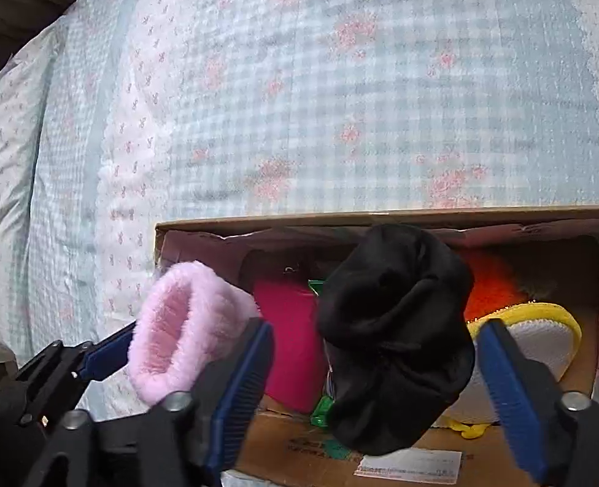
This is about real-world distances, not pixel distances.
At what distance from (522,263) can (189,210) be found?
325 mm

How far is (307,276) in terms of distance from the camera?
0.298 meters

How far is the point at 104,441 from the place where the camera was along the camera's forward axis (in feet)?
0.259

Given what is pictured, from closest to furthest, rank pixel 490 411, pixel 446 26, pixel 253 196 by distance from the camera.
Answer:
pixel 490 411 < pixel 446 26 < pixel 253 196

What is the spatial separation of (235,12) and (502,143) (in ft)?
1.101

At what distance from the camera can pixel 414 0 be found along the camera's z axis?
0.272 meters

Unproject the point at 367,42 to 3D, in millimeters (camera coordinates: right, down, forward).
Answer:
(54, -178, 296)

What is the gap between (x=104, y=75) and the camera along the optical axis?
0.539 m

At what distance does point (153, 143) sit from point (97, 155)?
0.512 ft

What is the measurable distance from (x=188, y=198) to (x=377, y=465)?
31.7cm

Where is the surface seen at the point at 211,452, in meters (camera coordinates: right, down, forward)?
(-0.022, 0.046, 0.074)

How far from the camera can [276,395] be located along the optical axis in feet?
0.916

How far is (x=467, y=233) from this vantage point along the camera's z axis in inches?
7.11

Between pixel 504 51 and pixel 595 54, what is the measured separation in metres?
0.078

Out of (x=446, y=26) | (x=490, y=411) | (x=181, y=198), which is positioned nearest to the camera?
(x=490, y=411)

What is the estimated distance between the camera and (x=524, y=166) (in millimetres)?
233

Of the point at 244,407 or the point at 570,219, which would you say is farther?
the point at 570,219

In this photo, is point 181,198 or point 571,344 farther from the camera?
point 181,198

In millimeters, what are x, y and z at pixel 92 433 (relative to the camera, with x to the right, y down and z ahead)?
(-56, 48, 78)

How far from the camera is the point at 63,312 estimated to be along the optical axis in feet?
1.916

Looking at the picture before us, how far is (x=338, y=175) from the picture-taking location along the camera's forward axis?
0.309m

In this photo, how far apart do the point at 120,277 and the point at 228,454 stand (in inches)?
17.80

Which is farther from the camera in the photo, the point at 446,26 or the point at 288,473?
the point at 446,26
